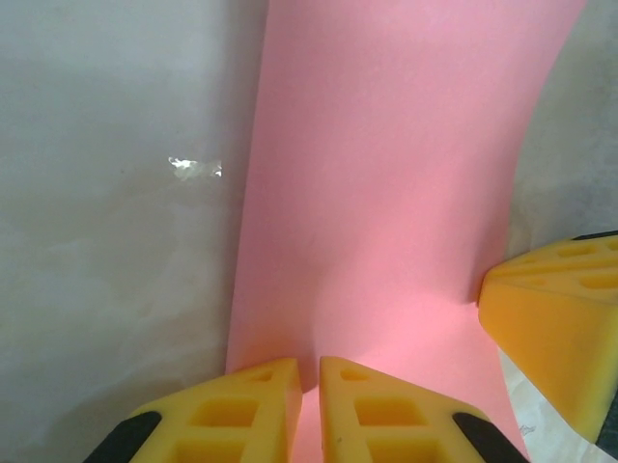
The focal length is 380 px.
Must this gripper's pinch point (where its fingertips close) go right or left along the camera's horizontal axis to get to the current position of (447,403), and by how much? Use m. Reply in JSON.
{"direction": "right", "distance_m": 0.025}

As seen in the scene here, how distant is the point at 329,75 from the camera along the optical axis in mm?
79

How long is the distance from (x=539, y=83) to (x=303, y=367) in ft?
0.354

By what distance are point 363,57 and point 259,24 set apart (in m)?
0.024

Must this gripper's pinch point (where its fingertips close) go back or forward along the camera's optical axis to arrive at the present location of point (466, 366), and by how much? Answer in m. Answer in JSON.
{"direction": "forward", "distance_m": 0.036}

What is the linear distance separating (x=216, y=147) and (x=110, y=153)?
18 millimetres

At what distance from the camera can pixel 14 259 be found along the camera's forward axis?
0.199 feet

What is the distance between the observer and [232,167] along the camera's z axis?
7.4 centimetres

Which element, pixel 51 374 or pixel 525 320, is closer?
pixel 51 374

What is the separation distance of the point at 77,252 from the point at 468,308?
111mm

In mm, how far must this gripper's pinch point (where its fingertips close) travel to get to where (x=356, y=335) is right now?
17

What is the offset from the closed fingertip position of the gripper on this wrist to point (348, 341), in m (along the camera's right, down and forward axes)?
(0.011, -0.006, 0.006)

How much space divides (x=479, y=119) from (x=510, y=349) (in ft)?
0.211

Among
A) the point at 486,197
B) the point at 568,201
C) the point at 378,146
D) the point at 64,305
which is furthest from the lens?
the point at 568,201

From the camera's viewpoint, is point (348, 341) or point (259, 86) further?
point (348, 341)

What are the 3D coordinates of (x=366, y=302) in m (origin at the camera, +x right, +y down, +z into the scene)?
(0.017, 0.018, 0.100)

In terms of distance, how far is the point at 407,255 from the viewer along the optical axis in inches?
4.05

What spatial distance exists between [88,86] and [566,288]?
0.355 feet

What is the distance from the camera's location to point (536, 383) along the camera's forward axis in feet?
0.308

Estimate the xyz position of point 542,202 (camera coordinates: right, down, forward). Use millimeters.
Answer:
(81, -11, 128)

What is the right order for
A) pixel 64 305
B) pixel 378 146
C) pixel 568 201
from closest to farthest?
1. pixel 64 305
2. pixel 378 146
3. pixel 568 201

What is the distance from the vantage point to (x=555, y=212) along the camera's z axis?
13.4 cm

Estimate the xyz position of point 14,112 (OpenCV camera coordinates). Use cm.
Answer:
(-4.3, -1.8, 5.6)

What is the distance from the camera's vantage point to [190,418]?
6.3 centimetres

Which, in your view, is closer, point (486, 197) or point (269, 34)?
point (269, 34)

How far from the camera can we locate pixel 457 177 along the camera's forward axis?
0.105 meters

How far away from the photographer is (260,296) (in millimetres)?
84
